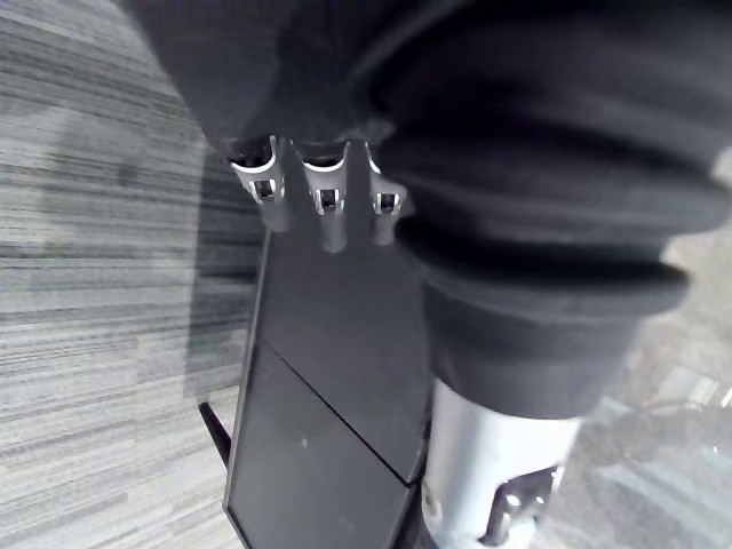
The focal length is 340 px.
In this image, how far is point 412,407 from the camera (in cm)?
32.9

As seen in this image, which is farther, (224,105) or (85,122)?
(85,122)

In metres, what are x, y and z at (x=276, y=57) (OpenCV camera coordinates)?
(-0.019, -0.043, 0.065)

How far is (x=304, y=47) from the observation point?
63mm

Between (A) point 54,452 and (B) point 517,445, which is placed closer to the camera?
(B) point 517,445

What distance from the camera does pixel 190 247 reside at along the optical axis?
25.15 inches

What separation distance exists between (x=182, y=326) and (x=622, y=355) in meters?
0.756

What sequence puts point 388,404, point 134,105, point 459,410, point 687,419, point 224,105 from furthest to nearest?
point 134,105, point 388,404, point 687,419, point 459,410, point 224,105

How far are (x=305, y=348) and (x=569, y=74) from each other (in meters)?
0.429

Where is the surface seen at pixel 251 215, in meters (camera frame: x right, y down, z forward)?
(-0.251, -0.140, 0.695)

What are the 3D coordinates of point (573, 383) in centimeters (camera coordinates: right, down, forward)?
(5.0, 2.5, 8.9)

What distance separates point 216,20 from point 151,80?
1.934ft

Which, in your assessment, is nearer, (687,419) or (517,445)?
(517,445)

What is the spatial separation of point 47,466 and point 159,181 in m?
0.559

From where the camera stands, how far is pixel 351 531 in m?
0.410

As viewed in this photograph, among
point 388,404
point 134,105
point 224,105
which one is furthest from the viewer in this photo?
point 134,105

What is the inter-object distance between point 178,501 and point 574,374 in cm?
109.6

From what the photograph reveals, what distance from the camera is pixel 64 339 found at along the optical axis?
56.3 centimetres

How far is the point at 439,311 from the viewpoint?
9.3 centimetres

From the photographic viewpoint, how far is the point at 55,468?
63.7cm

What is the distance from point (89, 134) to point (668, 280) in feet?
2.127

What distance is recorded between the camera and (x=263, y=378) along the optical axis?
538 millimetres

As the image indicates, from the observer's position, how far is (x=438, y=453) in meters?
0.147
